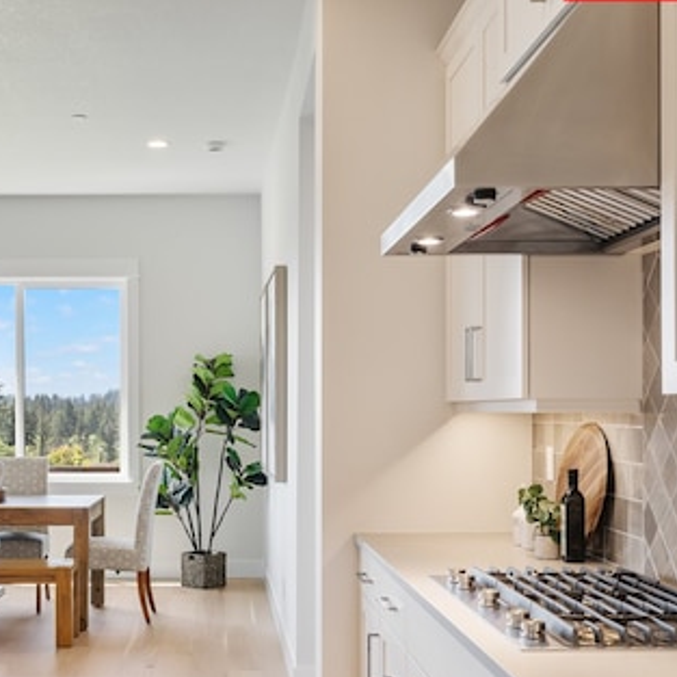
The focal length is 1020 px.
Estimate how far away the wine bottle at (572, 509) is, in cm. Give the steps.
Endpoints: (573, 468), (572, 562)
True size ≈ 26.2 cm
Apparent size = sqrt((573 - 572)^2 + (562 - 468)^2) = 94 px
Distance from the camera = focal length * true size / apparent size = 1020 * 26.2 / 94 = 284.3 cm
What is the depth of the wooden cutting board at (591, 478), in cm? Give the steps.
Endpoints: (591, 421), (585, 535)
True size ≈ 32.5 cm
Apparent size = sqrt((591 - 585)^2 + (535 - 421)^2) = 114 px
Distance from the camera = focal length * true size / apparent size = 1020 * 32.5 / 114 = 290.8 cm
